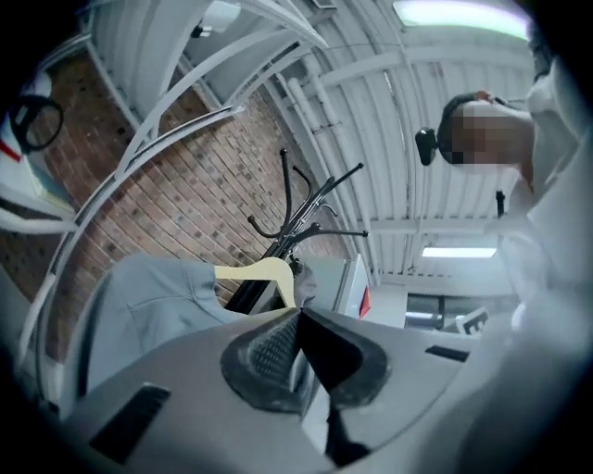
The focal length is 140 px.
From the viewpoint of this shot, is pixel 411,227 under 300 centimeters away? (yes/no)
Yes.
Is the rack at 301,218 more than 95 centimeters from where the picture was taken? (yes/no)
No.
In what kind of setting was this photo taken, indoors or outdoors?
Indoors
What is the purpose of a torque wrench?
A torque wrench is used to tighten a fastener to a specified torque.
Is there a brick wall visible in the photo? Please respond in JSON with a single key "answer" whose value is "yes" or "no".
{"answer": "yes"}
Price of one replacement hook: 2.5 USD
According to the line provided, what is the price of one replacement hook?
2.5 USD
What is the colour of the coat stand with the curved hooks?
The coat stand is black.
